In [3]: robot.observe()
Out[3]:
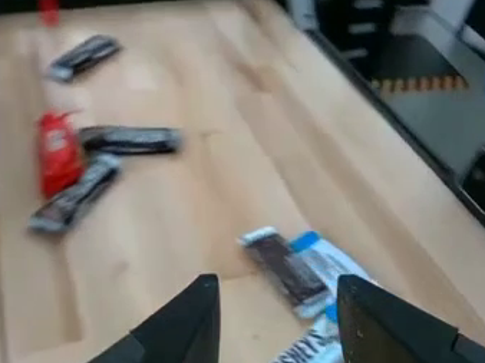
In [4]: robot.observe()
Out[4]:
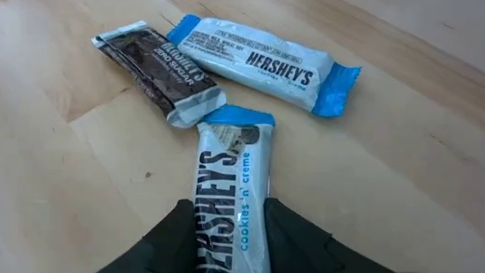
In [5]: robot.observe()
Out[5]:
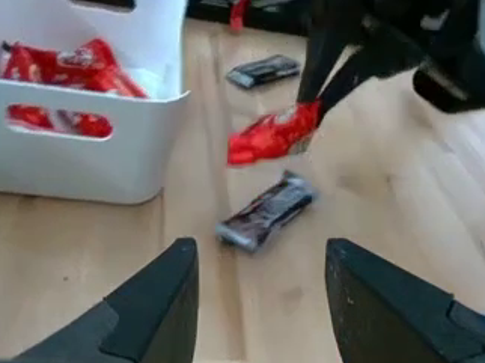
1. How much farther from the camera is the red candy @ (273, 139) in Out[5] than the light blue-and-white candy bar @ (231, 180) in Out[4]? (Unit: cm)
14.4
